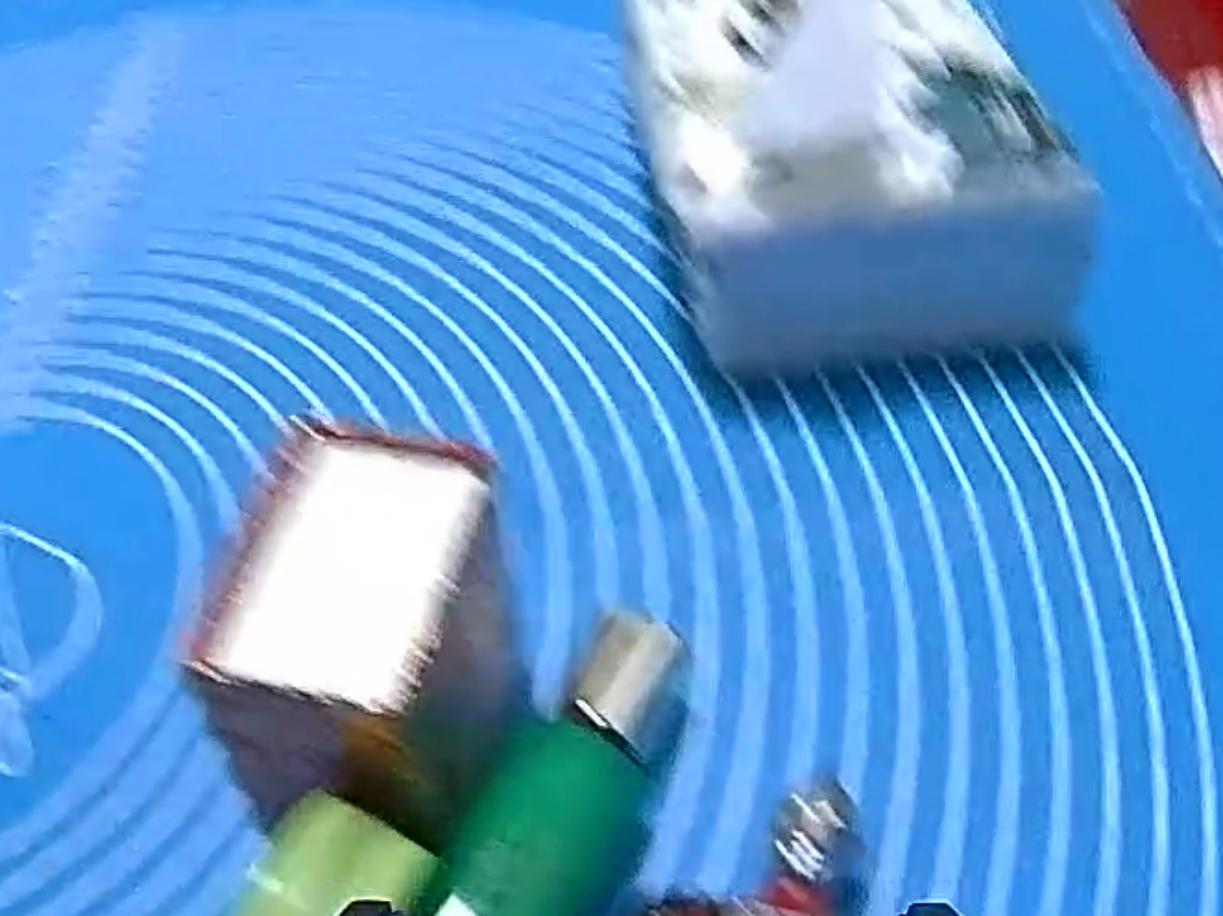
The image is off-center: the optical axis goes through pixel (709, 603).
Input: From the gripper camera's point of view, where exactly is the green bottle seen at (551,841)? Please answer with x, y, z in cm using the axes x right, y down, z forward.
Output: (-1.9, 3.5, 21.8)
